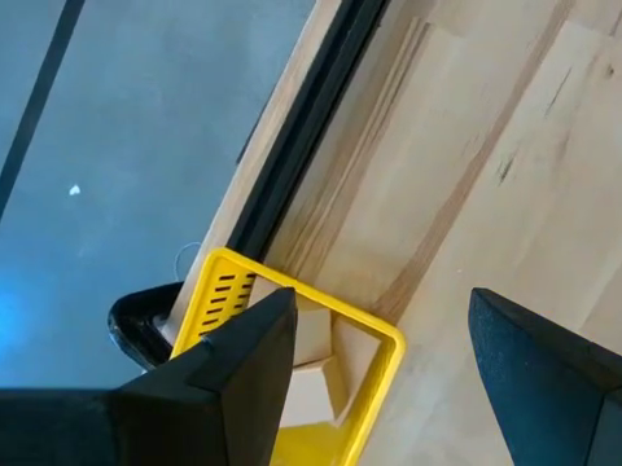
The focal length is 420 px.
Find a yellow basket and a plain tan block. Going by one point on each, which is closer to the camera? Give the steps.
Yellow basket: at (320, 444), depth ~ 26.6 cm
Plain tan block: at (318, 396), depth ~ 22.4 cm
Depths: 22.4 < 26.6
Closer to the camera: plain tan block
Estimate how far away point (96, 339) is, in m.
1.338
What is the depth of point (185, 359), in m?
0.067
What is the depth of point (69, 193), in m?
1.359
